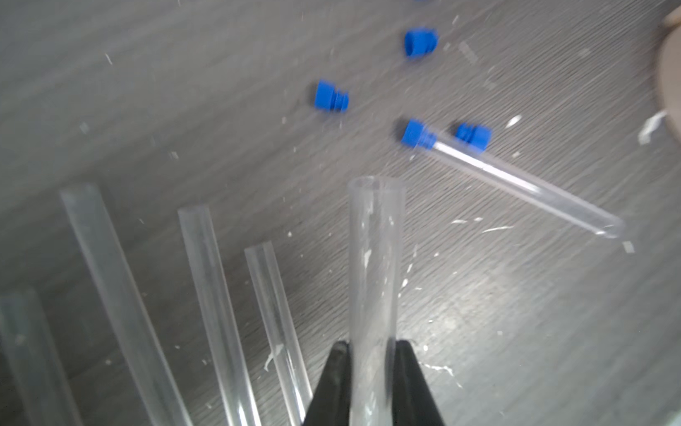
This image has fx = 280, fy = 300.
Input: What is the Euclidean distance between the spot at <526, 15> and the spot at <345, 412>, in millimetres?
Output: Around 263 mm
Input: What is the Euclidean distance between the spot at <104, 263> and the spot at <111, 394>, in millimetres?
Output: Around 66 mm
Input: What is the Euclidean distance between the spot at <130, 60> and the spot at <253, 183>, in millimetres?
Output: Around 107 mm
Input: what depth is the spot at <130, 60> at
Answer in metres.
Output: Around 0.183 m
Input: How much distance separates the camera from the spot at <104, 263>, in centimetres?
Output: Around 17.1 cm
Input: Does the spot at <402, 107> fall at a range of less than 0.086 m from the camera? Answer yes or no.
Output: No
